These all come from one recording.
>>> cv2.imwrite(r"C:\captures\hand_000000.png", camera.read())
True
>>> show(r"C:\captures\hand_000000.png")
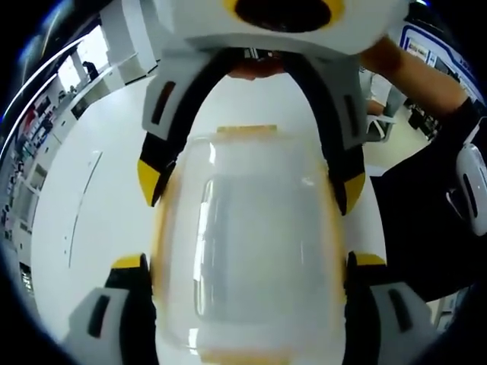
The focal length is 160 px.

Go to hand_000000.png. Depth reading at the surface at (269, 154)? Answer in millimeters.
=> Around 235 mm
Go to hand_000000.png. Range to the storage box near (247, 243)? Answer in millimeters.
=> Around 173 mm
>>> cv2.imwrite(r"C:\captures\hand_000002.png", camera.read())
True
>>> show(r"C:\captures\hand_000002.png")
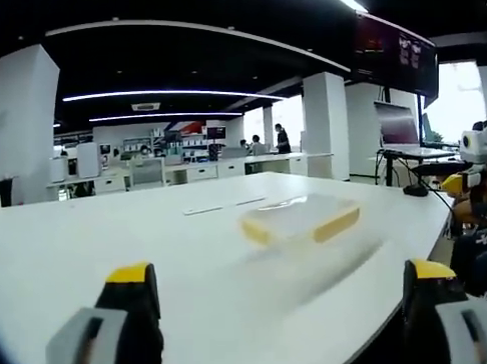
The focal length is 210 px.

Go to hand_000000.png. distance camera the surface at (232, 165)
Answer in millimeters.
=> Around 228 mm
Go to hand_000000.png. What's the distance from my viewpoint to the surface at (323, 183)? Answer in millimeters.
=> Around 208 mm
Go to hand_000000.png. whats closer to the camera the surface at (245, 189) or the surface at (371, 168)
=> The surface at (245, 189)
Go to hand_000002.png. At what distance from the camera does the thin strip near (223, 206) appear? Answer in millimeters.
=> Around 695 mm
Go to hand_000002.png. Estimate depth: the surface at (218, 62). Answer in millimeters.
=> Around 3730 mm
